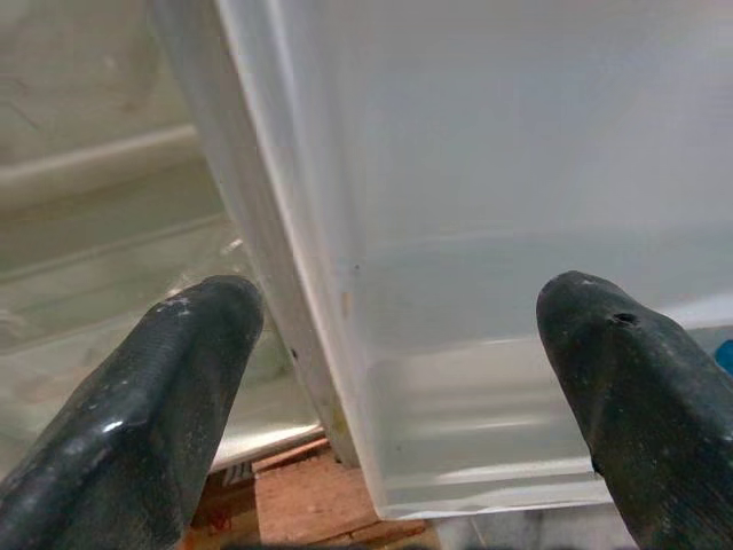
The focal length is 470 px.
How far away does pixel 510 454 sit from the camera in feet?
1.361

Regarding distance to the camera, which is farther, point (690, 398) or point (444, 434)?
point (444, 434)

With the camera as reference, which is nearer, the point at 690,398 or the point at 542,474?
the point at 690,398

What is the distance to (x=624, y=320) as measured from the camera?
0.244ft

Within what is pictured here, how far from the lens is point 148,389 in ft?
0.197

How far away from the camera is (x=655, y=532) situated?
0.214 feet

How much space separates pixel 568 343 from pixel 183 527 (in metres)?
0.073

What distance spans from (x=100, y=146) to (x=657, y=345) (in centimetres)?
37.8

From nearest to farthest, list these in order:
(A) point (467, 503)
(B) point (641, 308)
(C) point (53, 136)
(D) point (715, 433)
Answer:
(D) point (715, 433), (B) point (641, 308), (C) point (53, 136), (A) point (467, 503)

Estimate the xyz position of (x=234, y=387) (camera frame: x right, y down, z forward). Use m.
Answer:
(-0.025, 0.022, 0.089)

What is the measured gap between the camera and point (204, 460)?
76 mm

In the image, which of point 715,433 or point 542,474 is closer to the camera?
point 715,433

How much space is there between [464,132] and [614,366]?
13.9cm

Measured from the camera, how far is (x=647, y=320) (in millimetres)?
73

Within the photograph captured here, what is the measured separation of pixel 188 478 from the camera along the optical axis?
7.0 centimetres

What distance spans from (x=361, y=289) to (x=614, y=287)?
171mm

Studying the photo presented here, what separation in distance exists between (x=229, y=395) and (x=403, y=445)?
35.5 centimetres

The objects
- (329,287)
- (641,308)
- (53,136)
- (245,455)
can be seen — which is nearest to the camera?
(641,308)

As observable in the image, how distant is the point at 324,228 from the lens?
0.682 feet

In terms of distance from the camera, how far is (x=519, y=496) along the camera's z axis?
1.414 feet

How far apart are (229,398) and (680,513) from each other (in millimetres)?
72

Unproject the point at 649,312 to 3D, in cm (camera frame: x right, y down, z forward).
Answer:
(4.7, 0.6, 7.7)

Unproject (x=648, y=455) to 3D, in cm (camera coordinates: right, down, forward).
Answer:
(4.1, 2.6, 6.7)
